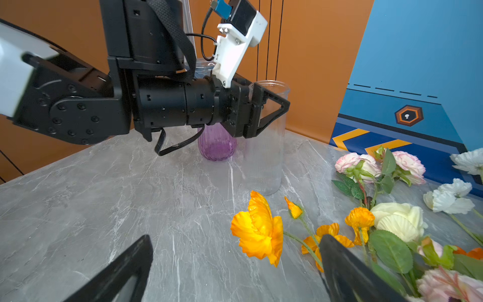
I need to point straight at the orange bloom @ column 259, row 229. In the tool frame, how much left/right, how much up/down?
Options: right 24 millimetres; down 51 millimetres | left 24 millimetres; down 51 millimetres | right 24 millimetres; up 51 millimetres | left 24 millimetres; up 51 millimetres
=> right 24 millimetres; down 51 millimetres
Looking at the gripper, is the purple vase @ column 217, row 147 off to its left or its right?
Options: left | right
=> left
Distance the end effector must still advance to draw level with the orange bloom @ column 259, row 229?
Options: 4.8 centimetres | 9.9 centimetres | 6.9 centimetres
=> 4.8 centimetres
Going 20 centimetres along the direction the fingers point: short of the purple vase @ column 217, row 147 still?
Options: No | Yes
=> Yes
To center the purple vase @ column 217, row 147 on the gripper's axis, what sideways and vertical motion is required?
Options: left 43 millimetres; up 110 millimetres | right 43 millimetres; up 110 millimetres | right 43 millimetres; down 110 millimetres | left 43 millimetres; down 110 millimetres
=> left 43 millimetres; down 110 millimetres
